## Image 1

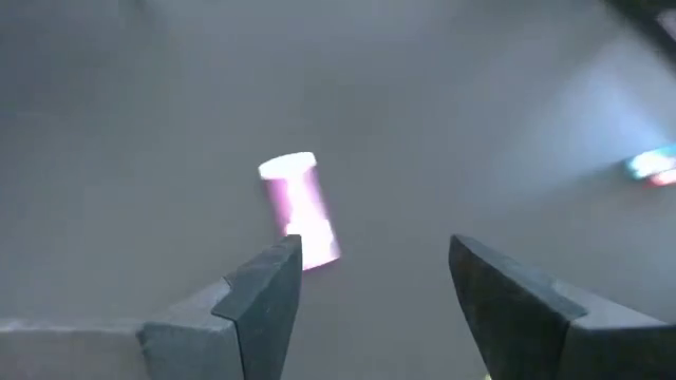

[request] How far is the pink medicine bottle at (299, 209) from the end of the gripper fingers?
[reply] 102 mm
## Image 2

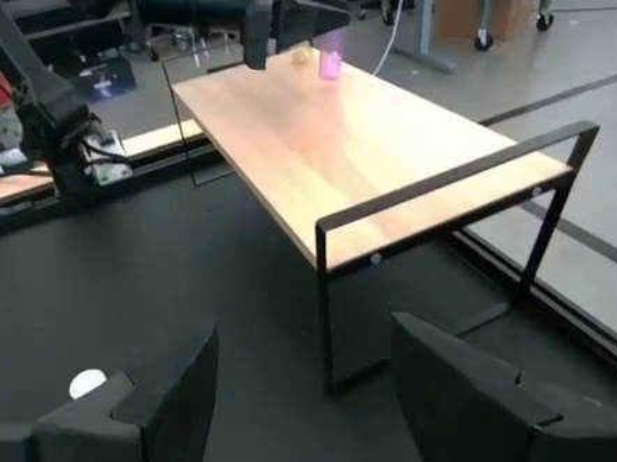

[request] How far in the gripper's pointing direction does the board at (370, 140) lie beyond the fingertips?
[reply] 298 mm
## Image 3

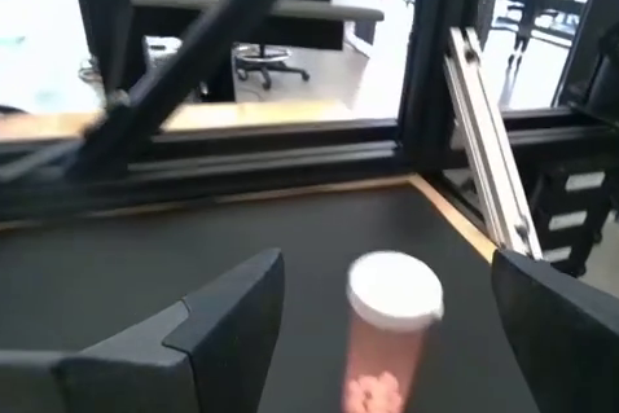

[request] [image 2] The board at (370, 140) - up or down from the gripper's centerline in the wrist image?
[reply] Up
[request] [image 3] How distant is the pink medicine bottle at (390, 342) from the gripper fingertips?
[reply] 24 mm
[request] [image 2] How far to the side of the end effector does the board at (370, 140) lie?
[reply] 84 mm right
